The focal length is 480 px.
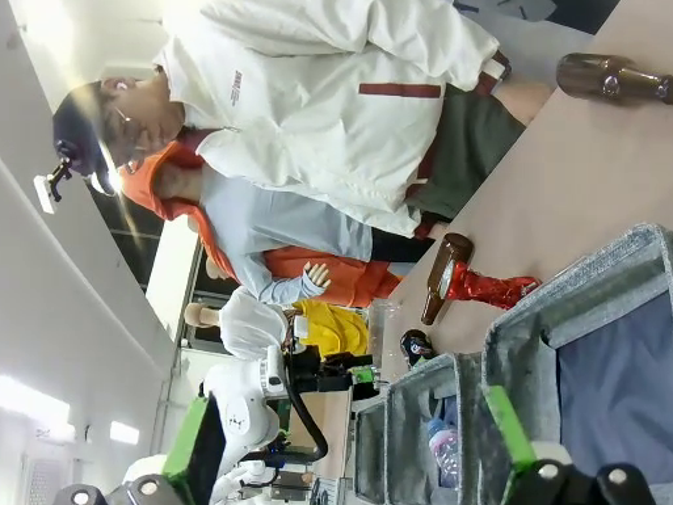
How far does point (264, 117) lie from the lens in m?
0.829

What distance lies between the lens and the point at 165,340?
5.004 meters

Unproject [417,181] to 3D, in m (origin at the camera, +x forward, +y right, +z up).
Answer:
(0.895, 0.156, 0.136)

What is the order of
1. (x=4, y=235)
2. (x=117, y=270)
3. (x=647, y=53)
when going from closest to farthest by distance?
(x=647, y=53) < (x=4, y=235) < (x=117, y=270)

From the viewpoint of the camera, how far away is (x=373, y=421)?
1104mm

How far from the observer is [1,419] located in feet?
6.539

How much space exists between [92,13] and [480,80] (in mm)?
3192

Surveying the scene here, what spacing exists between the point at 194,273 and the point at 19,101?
281.4 cm

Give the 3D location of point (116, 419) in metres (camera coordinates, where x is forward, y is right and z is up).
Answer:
(3.696, -1.950, -1.449)

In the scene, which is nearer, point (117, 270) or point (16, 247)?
point (16, 247)

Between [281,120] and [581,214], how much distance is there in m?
0.537

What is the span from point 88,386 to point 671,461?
145.20 inches

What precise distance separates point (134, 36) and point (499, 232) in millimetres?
3211

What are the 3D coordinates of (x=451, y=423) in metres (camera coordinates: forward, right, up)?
(0.750, 0.196, -0.286)

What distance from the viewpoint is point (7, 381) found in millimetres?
2088

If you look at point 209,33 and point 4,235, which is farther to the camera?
point 4,235

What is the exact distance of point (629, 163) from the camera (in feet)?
1.376

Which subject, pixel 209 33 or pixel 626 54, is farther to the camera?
pixel 209 33

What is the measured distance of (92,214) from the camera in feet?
10.474

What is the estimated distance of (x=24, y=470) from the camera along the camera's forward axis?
2.150m

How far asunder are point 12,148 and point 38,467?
190.7cm

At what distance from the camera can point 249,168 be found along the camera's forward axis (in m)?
0.900

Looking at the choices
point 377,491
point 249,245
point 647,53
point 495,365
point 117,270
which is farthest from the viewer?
point 117,270
